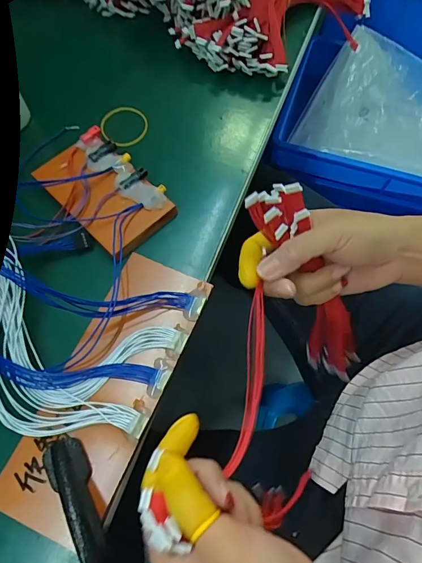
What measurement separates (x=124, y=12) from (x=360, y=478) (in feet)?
1.774

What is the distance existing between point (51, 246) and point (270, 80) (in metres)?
0.280

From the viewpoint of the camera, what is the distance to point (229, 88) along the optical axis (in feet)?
1.394

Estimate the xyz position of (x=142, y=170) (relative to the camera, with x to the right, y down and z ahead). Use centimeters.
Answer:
(-6.1, -10.0, 35.3)

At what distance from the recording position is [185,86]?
0.434 meters

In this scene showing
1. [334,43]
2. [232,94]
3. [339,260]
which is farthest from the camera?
[334,43]

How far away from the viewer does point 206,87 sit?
1.411ft

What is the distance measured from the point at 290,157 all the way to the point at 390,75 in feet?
0.831

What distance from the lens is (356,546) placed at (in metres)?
0.287

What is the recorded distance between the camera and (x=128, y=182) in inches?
13.58

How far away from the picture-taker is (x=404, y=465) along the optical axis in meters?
0.247

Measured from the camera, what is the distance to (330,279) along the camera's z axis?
1.046 ft

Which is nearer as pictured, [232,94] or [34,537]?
[34,537]

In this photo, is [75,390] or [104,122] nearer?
[75,390]

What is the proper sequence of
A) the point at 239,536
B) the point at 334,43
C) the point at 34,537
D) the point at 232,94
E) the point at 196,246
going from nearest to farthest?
1. the point at 239,536
2. the point at 34,537
3. the point at 196,246
4. the point at 232,94
5. the point at 334,43

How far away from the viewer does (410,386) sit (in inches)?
11.82

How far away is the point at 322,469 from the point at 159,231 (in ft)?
0.919

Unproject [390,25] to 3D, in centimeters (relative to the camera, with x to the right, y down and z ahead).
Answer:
(43.6, -62.1, 95.1)

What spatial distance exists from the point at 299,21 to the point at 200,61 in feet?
0.435

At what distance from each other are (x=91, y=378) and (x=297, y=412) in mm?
502

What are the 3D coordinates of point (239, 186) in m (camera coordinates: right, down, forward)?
(0.026, -0.089, 0.369)

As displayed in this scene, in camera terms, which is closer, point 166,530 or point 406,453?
point 166,530

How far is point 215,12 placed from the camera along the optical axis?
16.17 inches
